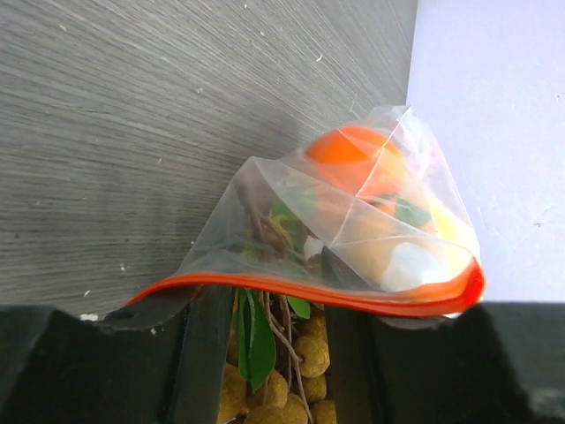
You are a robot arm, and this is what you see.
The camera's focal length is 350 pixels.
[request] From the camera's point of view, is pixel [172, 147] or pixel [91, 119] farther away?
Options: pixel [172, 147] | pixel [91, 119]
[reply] pixel [172, 147]
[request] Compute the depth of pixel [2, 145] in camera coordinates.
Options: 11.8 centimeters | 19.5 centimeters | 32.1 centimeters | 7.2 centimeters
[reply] 11.8 centimeters
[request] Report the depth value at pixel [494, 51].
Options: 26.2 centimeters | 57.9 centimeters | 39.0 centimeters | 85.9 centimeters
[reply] 57.9 centimeters
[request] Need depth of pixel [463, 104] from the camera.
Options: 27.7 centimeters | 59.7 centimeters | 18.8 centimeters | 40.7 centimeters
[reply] 59.7 centimeters
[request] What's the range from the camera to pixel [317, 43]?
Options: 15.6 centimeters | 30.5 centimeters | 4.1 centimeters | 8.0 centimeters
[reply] 30.5 centimeters
